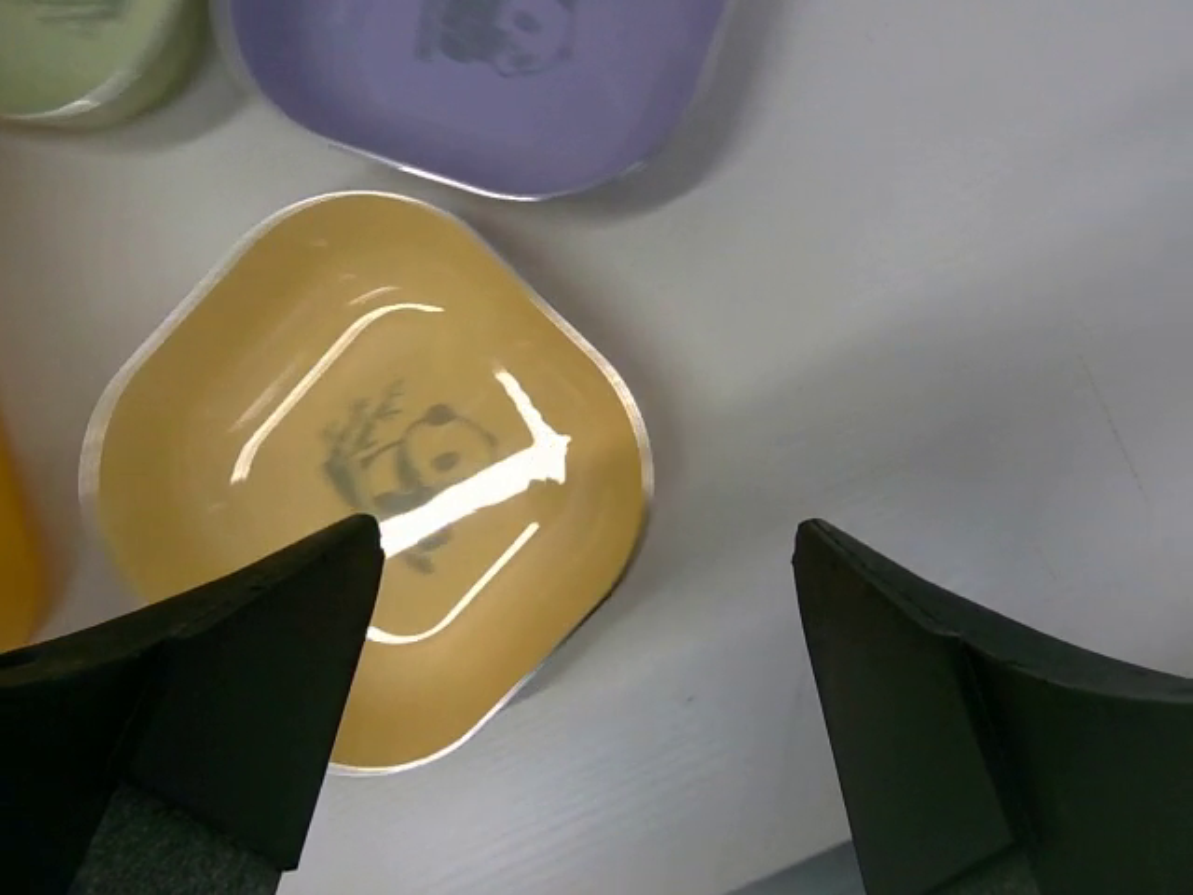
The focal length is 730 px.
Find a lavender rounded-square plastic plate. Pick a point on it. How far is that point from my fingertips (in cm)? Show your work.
Where the fingertips would meet: at (584, 536), depth ~ 14.9 cm
Lavender rounded-square plastic plate: at (494, 97), depth ~ 23.3 cm
Ahead = object depth - fingertip depth = 23.3 - 14.9 = 8.4 cm
Right of the fingertips ~ -3.2 cm
Down from the fingertips ~ -12.9 cm
Straight-line distance = sqrt(ahead**2 + right**2 + down**2) = sqrt(8.4**2 + (-3.2)**2 + (-12.9)**2) = 15.7 cm
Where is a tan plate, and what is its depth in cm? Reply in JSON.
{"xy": [366, 364], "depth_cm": 23.4}
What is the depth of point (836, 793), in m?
0.224
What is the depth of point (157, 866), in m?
0.079
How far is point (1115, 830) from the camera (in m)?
0.057
